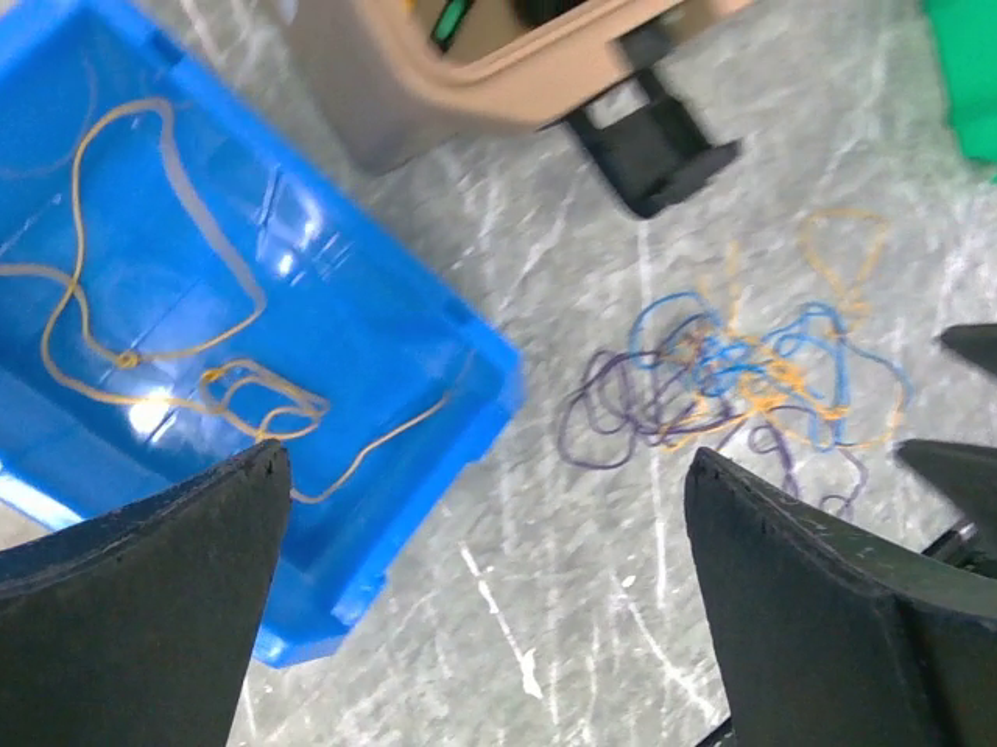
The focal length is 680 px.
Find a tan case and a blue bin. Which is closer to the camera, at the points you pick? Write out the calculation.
Tan case: pixel (404, 94), depth ~ 20.2 cm
Blue bin: pixel (363, 333), depth ~ 36.1 cm
Compare the depths: 20.2 < 36.1
Answer: tan case
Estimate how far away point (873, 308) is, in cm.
51.1
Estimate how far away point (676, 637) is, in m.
0.45
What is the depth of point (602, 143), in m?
0.27
